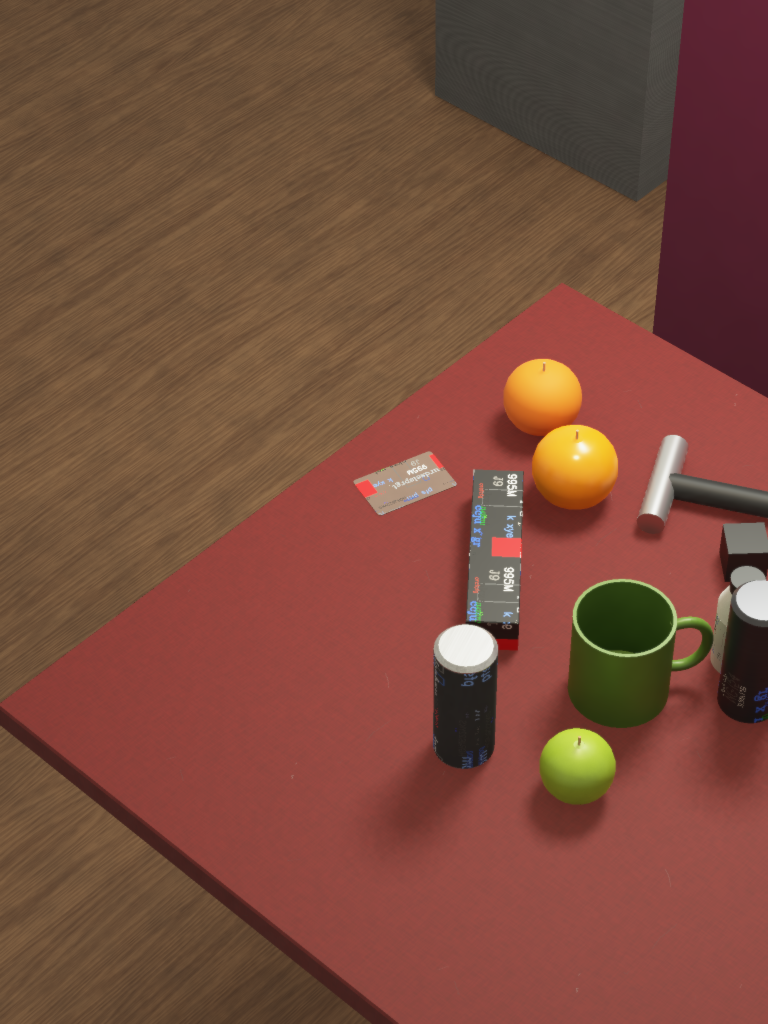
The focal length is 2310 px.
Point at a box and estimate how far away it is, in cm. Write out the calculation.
Position in the image: (496, 555)
Opposite edges: (469, 559), (520, 560)
Size in the image = √((520 − 469)² + (560 − 559)²) = 51 px
Actual size ≈ 4.6 cm
Distance = focal length × actual size ÷ size in the image = 2310 × 4.6 ÷ 51 = 208.4 cm
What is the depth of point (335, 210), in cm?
380.7
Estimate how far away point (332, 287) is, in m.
3.669
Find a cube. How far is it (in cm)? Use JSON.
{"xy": [743, 547], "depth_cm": 210.0}
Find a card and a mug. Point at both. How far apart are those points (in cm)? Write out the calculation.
Card: at (404, 483), depth ≈ 221.6 cm
Mug: at (626, 630), depth ≈ 204.0 cm
Difference across the image ≈ 23.6 cm
Depth difference = 221.6 − 204.0 = 17.6 cm
Total distance = √(difference across the image² + depth difference²) = √(23.6² + 17.6²) = 29.4 cm
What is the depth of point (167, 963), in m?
2.788
